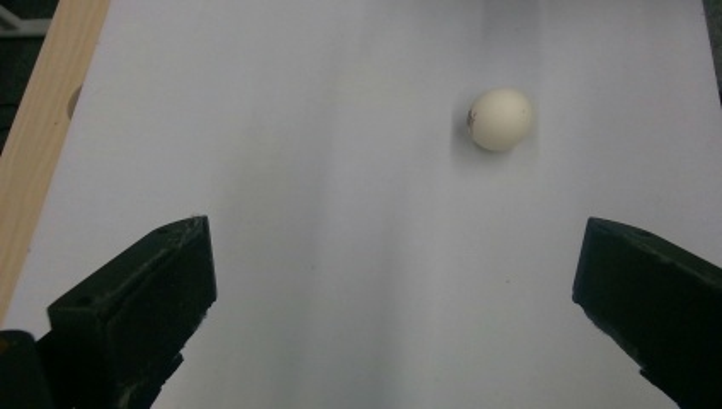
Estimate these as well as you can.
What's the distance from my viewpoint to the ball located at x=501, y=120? 0.226 metres
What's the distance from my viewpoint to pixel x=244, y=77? 0.317 metres
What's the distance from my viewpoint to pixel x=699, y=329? 0.062 metres
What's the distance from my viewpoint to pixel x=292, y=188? 0.280 metres
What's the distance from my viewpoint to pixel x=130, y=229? 0.297 metres
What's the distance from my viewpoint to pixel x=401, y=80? 0.287 metres
